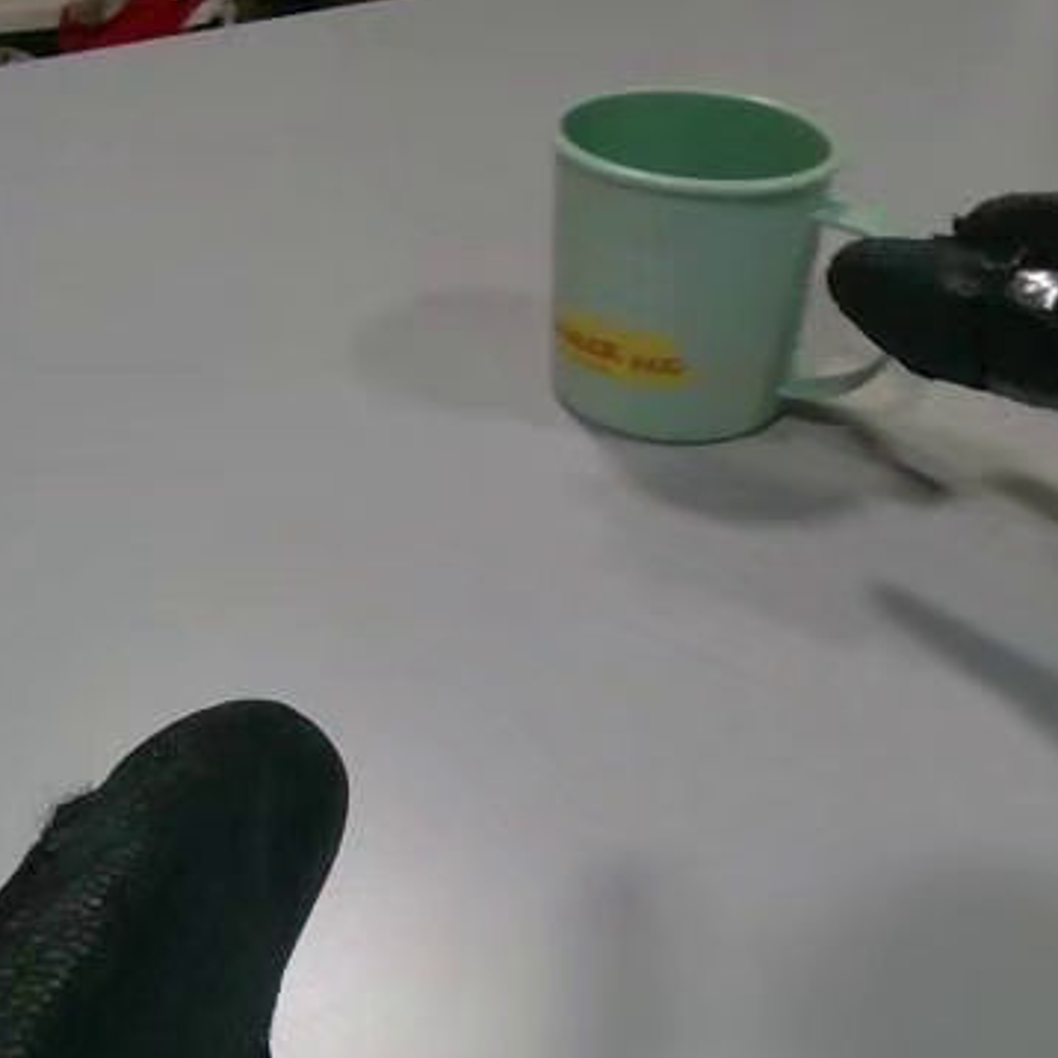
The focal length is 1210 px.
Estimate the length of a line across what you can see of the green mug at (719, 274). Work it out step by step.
True size ≈ 10.5 cm
Endpoints: (719, 93), (719, 438)
Size in the image = 438 - 93 = 345 px
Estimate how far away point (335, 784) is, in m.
0.103
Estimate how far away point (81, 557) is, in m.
0.296
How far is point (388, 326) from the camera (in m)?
0.388
